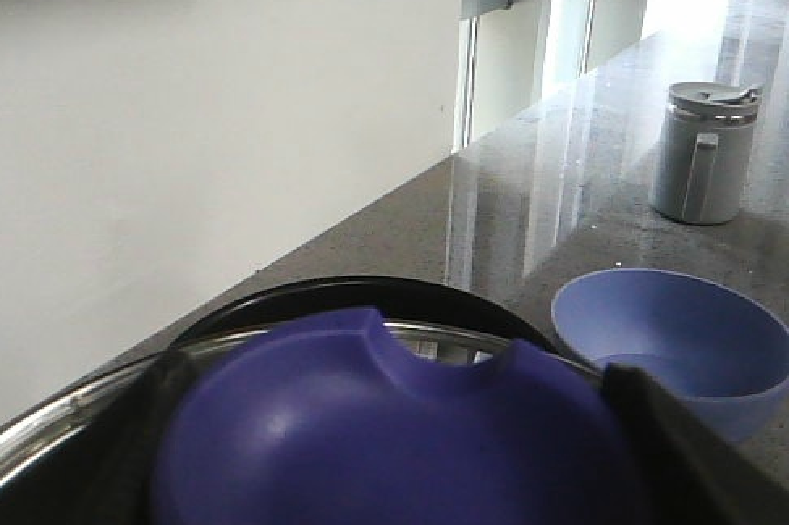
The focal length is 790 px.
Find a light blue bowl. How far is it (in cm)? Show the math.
Location: (705, 341)
Opposite edges: (578, 278), (785, 395)
Apparent size = sqrt((785 - 578)^2 + (395 - 278)^2) = 238 px
Actual size ≈ 14.8 cm
Depth = focal length * actual size / apparent size = 790 * 14.8 / 238 = 49.1 cm
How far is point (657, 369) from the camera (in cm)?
53.7
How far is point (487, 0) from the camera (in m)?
1.60
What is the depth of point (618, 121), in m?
1.05
